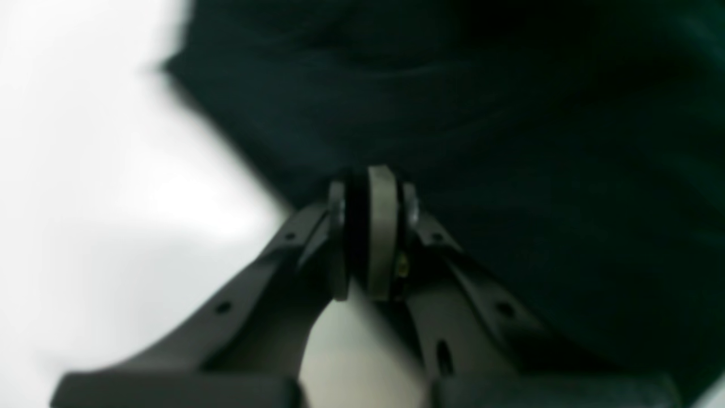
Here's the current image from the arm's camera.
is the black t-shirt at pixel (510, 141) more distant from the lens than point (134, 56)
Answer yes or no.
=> No
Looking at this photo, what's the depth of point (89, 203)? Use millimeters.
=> 145 mm or so.
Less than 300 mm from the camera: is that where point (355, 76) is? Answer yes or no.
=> Yes
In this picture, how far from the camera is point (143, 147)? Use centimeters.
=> Around 15 cm.
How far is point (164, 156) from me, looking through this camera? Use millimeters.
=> Depth: 145 mm.
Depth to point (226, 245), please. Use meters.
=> Roughly 0.13 m.
